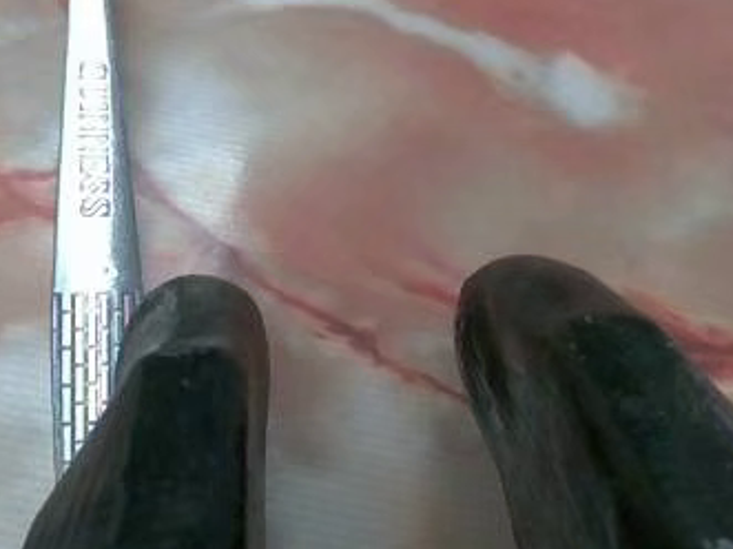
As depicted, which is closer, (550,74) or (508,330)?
(508,330)

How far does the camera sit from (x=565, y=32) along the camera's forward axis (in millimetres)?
166

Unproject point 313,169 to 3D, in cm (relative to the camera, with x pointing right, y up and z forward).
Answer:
(-0.9, 1.6, 13.8)

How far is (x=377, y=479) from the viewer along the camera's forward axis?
11.0cm

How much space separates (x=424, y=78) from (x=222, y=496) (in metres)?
0.104

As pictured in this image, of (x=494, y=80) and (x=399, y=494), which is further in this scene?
(x=494, y=80)

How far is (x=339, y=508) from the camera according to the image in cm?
10.7

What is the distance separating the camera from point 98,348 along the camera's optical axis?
0.113 meters

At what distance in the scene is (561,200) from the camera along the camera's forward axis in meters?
0.143

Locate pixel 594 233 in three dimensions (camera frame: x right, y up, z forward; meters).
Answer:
(0.035, 0.006, 0.141)

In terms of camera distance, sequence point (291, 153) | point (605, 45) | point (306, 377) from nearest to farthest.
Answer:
point (306, 377) → point (291, 153) → point (605, 45)

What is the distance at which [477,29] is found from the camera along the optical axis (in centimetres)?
16.3

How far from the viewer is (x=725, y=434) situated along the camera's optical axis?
0.066 metres

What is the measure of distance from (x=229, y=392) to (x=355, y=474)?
3.3 centimetres

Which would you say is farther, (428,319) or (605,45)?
(605,45)

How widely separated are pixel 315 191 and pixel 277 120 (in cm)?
1.5

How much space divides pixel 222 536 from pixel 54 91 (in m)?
0.099

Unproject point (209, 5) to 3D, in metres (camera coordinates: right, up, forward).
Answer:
(-0.027, 0.046, 0.155)

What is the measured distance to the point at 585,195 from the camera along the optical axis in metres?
0.145

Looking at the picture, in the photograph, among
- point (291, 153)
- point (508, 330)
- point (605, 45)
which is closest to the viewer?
point (508, 330)

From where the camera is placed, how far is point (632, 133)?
0.507 feet

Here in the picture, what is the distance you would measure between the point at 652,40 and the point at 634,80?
1.2 cm

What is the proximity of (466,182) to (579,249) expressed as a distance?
0.066ft
